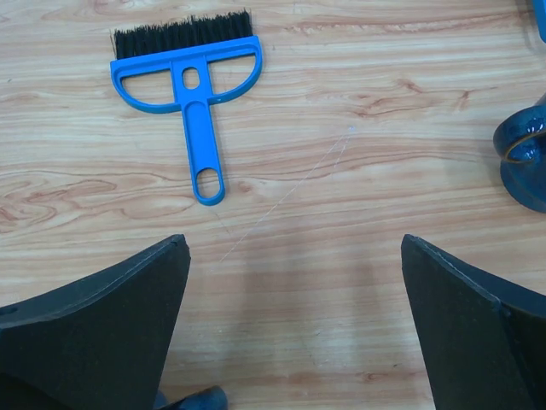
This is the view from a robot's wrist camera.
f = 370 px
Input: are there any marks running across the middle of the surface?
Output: yes, there are some thin, pale scratch-like lines running diagonally across it.
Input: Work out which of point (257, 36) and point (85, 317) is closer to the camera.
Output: point (85, 317)
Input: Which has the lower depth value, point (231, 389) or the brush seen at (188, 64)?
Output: point (231, 389)
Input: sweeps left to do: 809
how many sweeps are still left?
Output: 809 sweeps left
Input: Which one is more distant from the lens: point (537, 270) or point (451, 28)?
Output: point (451, 28)
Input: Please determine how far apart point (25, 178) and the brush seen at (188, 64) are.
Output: 130 mm
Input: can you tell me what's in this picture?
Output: a small blue hand brush with dark bristles lies near two dark gripper fingers, with a shiny dark blue object partly in view at the right edge.
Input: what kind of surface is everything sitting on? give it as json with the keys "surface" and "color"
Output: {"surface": "wood-grain tabletop", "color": "light brown"}
